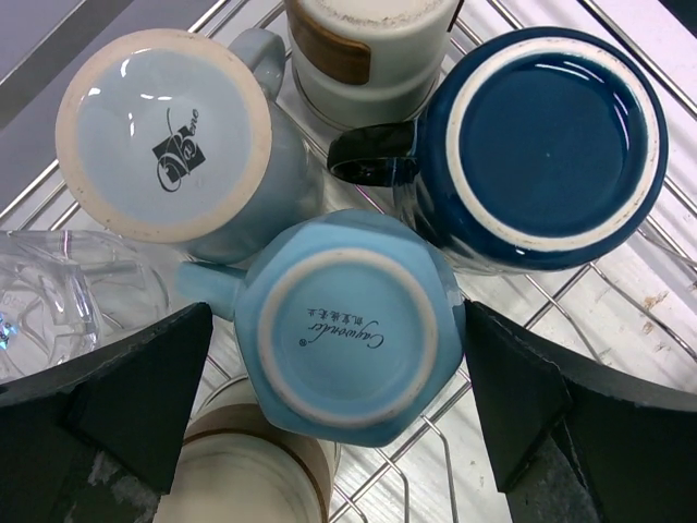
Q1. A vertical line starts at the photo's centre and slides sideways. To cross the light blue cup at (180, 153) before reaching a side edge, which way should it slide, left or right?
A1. left

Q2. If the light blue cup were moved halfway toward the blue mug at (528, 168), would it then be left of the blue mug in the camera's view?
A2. yes

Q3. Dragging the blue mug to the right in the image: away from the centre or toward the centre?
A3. away from the centre

